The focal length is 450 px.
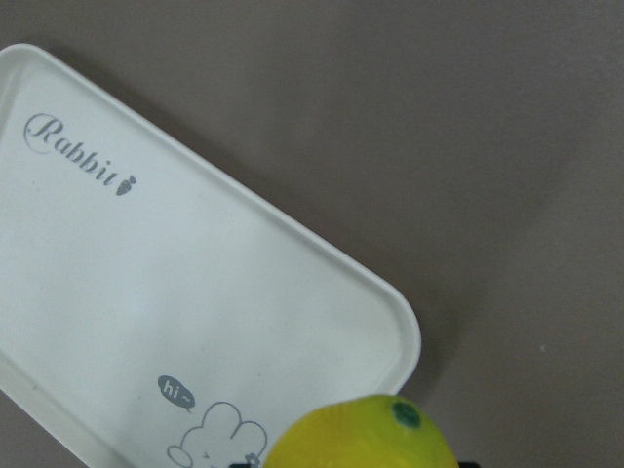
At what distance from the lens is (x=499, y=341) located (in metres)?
0.226

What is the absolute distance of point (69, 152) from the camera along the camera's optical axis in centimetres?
28.1

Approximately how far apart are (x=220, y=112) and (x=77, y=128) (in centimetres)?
9.7

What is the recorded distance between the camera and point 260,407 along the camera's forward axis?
0.268 meters

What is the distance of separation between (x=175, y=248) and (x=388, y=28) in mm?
168

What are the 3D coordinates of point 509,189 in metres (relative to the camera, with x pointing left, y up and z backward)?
(-0.093, 0.020, -0.214)

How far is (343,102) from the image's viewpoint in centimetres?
23.0

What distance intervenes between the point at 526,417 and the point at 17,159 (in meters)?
0.339

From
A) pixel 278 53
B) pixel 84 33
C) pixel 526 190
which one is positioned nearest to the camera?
pixel 526 190

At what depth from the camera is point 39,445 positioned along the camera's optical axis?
32.8cm

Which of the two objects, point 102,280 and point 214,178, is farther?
point 102,280

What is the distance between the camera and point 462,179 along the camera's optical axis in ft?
0.720

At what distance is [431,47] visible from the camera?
0.215 m

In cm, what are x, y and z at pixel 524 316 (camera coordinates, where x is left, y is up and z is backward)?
(-10.3, -4.1, -22.1)

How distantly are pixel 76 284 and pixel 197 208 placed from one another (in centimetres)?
10.5

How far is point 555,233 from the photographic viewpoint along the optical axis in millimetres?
211

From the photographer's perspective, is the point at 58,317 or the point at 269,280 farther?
the point at 58,317

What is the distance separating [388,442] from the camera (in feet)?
0.433

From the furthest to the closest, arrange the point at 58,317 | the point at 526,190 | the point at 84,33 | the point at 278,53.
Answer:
the point at 58,317 > the point at 84,33 > the point at 278,53 > the point at 526,190

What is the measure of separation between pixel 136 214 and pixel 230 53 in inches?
4.37

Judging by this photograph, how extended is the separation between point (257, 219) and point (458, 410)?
148 mm

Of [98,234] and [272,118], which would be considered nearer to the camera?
[272,118]

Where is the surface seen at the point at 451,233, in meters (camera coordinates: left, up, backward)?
(-0.069, 0.000, -0.225)
